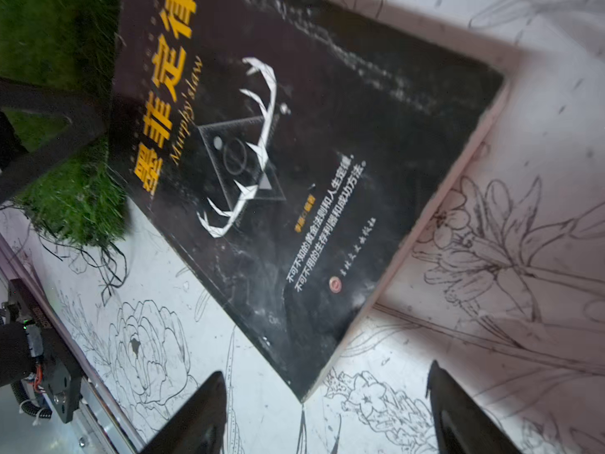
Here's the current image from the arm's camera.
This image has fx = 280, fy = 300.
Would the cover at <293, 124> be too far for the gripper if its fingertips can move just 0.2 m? No
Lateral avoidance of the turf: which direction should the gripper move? right
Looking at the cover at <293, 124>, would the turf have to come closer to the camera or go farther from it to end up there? closer
